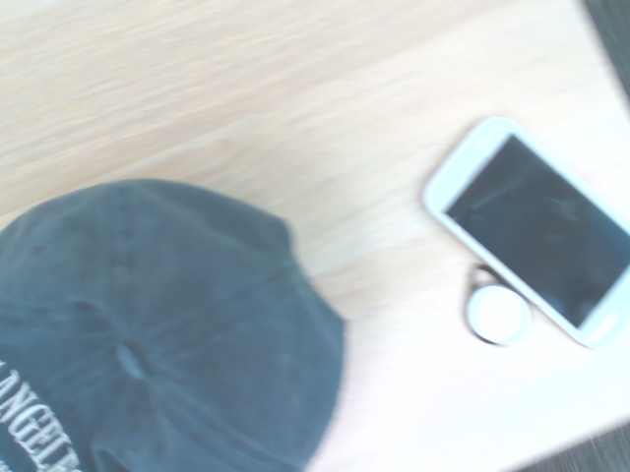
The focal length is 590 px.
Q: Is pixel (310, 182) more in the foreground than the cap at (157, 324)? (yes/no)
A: No.
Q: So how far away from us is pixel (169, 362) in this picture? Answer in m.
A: 0.268 meters.
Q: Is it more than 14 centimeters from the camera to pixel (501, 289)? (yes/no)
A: Yes.
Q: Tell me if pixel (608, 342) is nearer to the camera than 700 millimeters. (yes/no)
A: Yes.
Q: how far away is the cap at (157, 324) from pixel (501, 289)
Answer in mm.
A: 190 millimeters.
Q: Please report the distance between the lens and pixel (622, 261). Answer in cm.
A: 33.6 centimeters.
